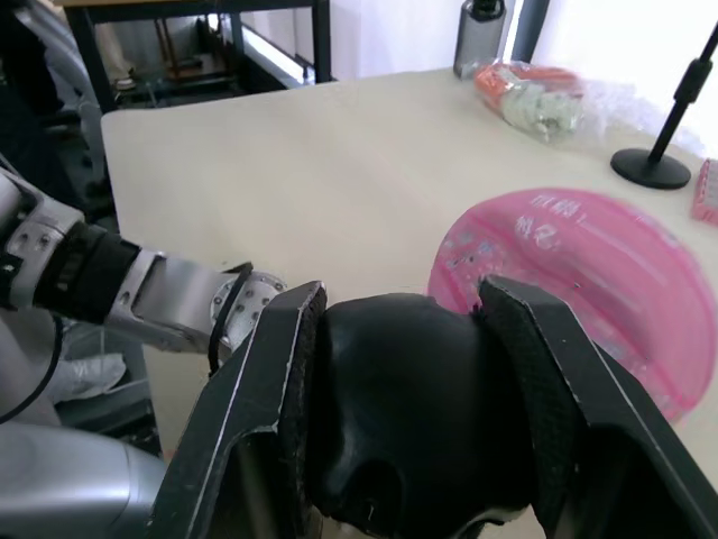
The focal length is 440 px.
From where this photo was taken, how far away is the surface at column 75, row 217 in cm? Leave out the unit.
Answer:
27.1
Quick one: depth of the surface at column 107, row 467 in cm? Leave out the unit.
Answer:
44.5
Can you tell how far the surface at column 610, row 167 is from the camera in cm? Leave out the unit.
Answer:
65.0
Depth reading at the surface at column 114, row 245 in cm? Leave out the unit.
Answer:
28.3
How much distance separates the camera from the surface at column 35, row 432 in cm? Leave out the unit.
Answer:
41.1
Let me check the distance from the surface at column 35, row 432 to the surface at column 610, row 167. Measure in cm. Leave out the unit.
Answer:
79.1
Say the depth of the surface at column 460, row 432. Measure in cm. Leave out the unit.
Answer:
6.9
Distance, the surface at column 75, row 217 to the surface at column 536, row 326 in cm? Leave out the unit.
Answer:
29.3
